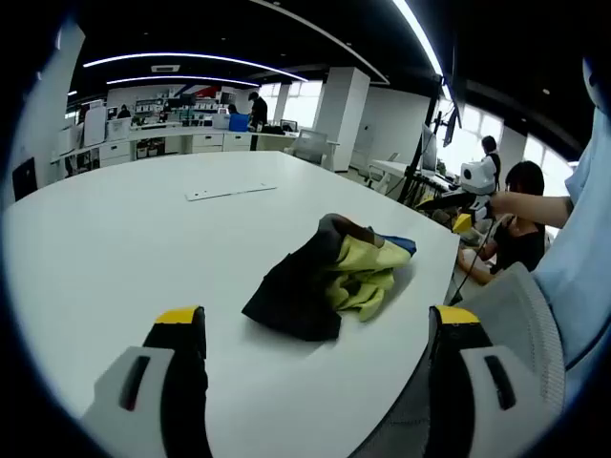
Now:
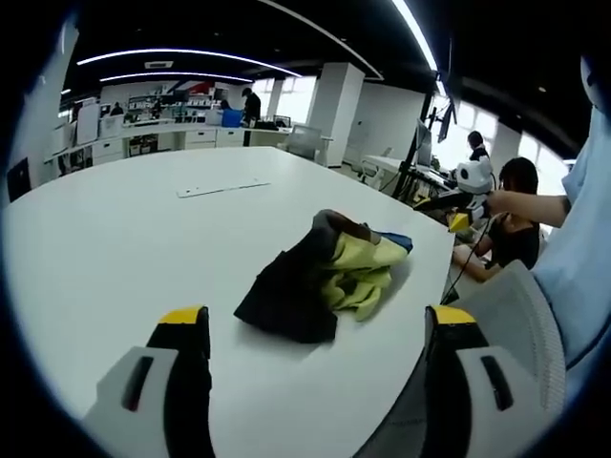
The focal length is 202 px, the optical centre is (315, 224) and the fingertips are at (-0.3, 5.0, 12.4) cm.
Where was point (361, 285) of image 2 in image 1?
[365, 287]
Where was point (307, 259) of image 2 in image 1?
[312, 260]
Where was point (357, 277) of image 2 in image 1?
[361, 278]
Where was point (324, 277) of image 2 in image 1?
[328, 278]
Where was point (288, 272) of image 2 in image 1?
[294, 273]
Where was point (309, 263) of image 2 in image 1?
[314, 265]
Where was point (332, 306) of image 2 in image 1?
[336, 307]
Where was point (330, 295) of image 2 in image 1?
[335, 296]
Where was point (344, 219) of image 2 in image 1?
[349, 223]
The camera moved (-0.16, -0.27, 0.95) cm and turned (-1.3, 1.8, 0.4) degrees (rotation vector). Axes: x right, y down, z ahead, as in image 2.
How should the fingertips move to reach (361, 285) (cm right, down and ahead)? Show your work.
In image 1: (365, 287)
Lens distortion: small
Without the rotation = (365, 287) rotated by (1.3, -1.8, -0.4) degrees = (358, 281)
Shift in y = 281 - 285 = -4 px, too small to triangulate
Depth: about 27.1 cm
Right of the camera: about 6.5 cm
Down from the camera: about 8.7 cm
Offset = (right, down, depth) - fingertips = (6.5, 8.7, 27.1) - (-0.3, 5.0, 12.4) = (6.8, 3.7, 14.7) cm
Is that point where the fingertips would close? no
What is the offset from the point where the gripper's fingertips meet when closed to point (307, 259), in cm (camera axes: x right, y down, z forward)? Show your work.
In image 1: (312, 260)
Lens distortion: small
Without the rotation = (312, 260) rotated by (1.3, -1.8, -0.4) degrees = (306, 255)
Shift in y = 255 - 259 = -4 px, too small to triangulate
Depth: about 22.4 cm
Right of the camera = (x - centre x) * depth / focal length = (307 - 315) * 22.4 / 202 = -0.9 cm
Down from the camera = (y - centre y) * depth / focal length = (259 - 224) * 22.4 / 202 = 3.9 cm
Offset = (right, down, depth) - fingertips = (-0.9, 3.9, 22.4) - (-0.3, 5.0, 12.4) = (-0.6, -1.1, 10.0) cm
Is that point where the fingertips would close? no
